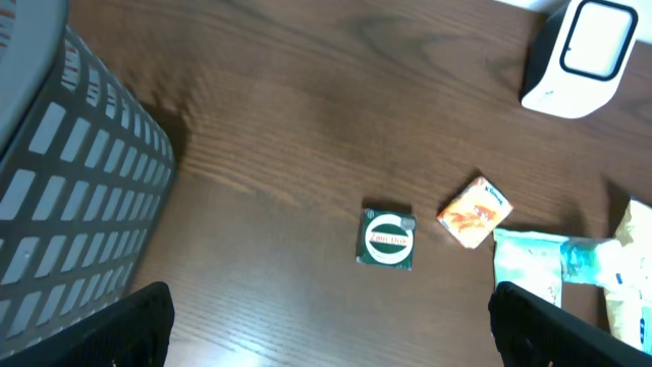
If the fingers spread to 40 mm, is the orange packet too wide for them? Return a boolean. True
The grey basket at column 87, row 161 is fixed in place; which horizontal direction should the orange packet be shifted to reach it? Left
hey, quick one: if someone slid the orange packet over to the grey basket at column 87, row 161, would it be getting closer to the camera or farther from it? Closer
